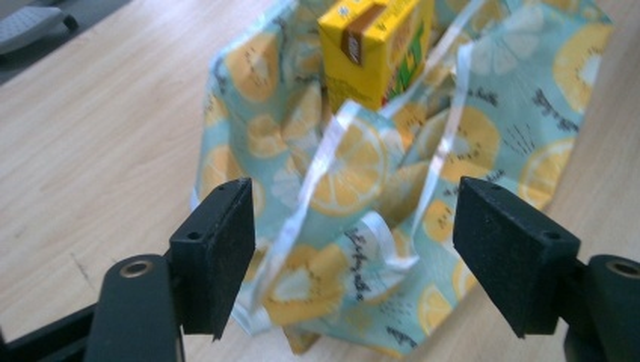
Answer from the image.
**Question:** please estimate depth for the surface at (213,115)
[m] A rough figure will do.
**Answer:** 0.19 m

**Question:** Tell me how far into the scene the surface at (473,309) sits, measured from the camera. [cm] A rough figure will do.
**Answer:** 19 cm

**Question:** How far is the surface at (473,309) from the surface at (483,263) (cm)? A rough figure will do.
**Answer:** 13 cm

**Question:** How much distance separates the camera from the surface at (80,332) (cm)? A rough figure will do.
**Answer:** 6 cm

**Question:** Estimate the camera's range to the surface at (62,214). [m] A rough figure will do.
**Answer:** 0.27 m

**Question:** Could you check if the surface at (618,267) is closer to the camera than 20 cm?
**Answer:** yes

